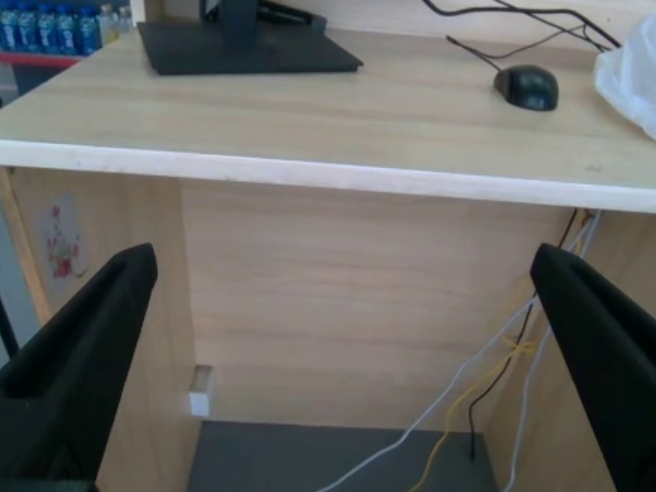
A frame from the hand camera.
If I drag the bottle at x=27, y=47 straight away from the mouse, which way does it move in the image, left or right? left
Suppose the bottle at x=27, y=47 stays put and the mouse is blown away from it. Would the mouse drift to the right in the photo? yes
